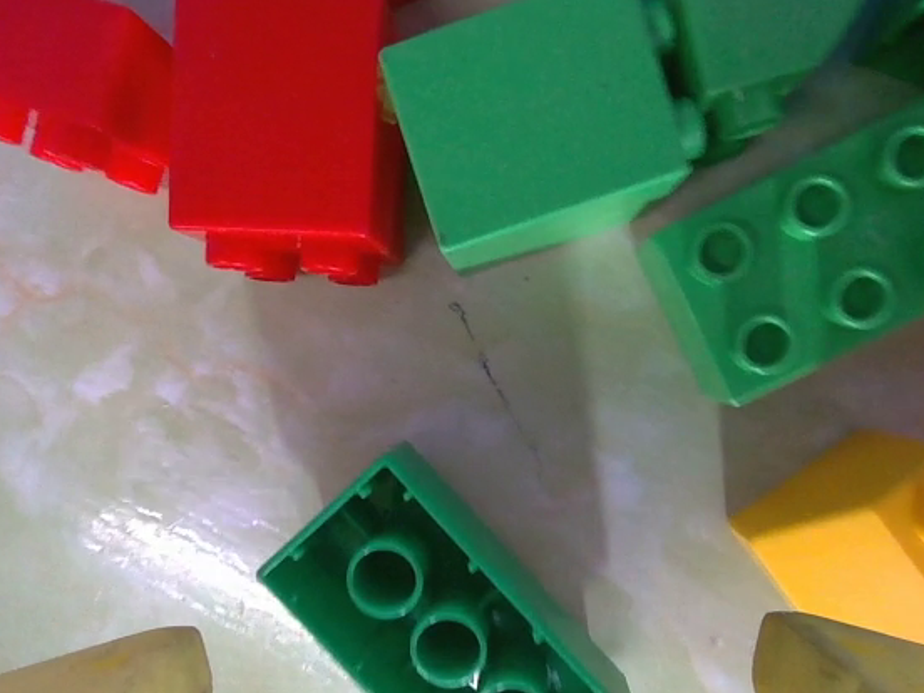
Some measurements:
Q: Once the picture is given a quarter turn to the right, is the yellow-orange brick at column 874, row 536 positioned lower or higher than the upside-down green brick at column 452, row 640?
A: lower
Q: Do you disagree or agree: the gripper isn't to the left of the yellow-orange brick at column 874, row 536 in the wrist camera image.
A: disagree
